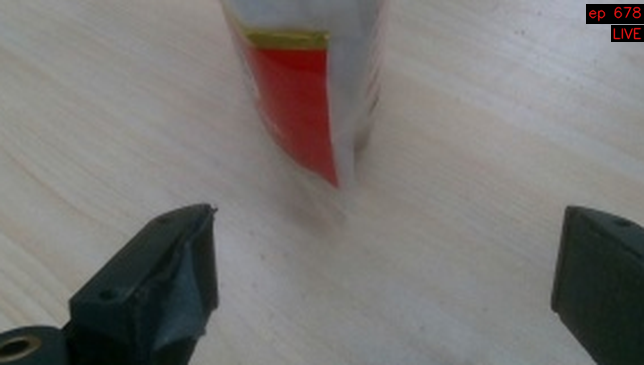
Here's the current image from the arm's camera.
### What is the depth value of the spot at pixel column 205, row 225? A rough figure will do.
Around 9 cm

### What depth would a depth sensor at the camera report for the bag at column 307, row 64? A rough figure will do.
Around 12 cm

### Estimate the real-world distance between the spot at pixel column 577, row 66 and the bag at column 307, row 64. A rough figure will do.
Around 13 cm

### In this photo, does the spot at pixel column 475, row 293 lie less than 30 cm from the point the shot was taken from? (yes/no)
Yes

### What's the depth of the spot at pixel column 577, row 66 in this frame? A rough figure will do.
Around 20 cm

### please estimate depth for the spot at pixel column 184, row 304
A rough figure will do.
Around 8 cm

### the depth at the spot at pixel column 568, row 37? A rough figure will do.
Around 21 cm

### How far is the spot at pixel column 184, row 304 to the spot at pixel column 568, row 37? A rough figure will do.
Around 20 cm

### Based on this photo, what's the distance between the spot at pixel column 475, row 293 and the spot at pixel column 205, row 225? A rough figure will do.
Around 9 cm

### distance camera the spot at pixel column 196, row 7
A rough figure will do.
Around 24 cm

